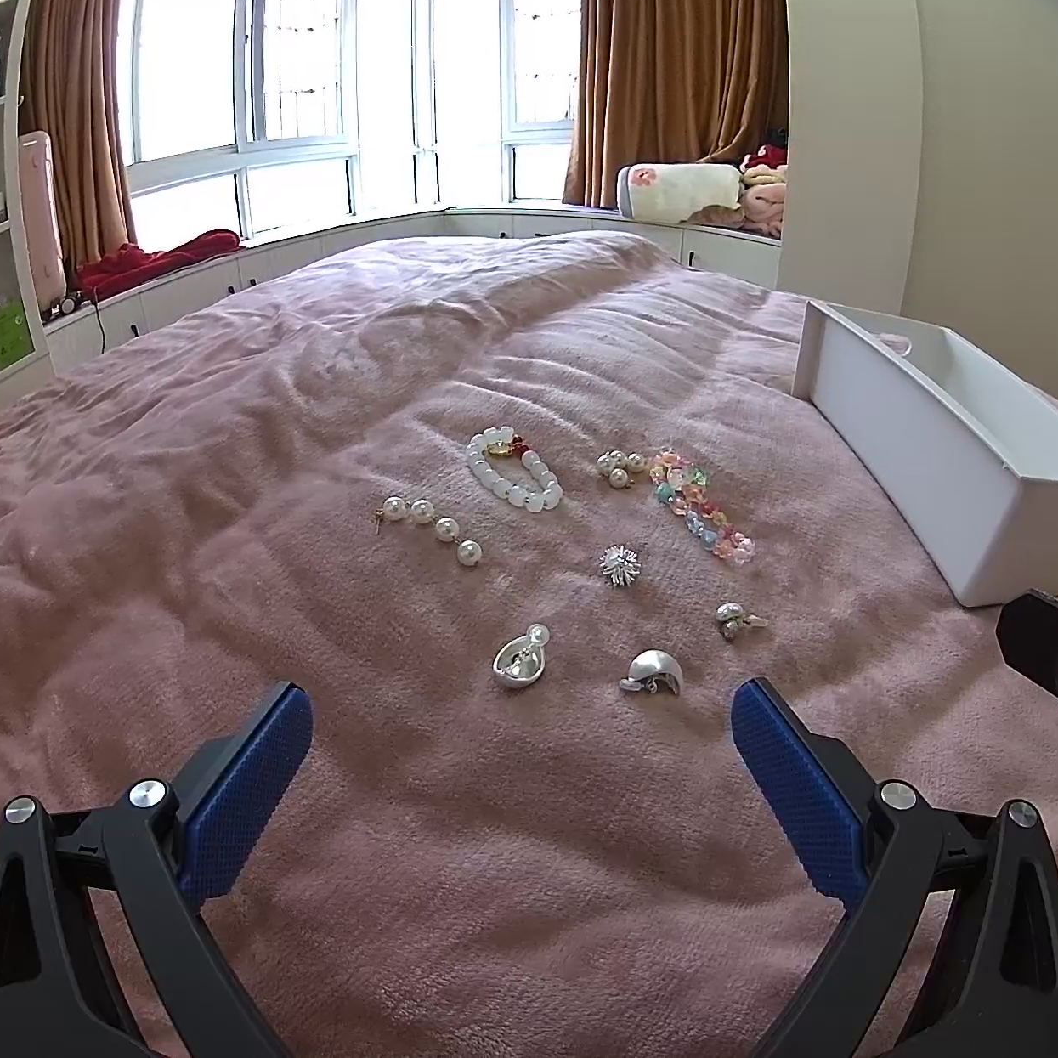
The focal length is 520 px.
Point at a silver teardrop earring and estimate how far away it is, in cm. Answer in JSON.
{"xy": [522, 659], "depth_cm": 20.9}
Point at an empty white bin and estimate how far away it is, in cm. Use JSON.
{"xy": [947, 455], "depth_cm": 23.7}
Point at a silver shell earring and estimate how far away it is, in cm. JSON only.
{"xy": [653, 672], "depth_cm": 20.6}
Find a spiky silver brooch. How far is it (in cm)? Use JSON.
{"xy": [621, 566], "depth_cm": 25.2}
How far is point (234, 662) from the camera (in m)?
0.19
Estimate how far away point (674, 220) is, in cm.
152.2
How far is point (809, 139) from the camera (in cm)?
92.0
